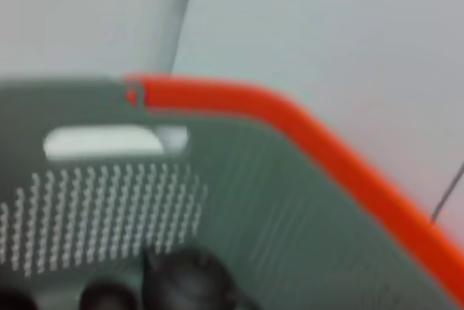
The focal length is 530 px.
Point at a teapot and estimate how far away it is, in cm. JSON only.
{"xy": [192, 298], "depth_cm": 42.2}
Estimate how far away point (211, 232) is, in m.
0.476
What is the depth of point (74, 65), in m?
0.640
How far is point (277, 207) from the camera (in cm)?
43.4
